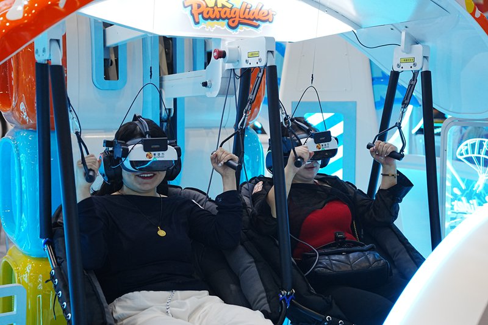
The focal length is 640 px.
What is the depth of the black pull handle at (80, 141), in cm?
204.9
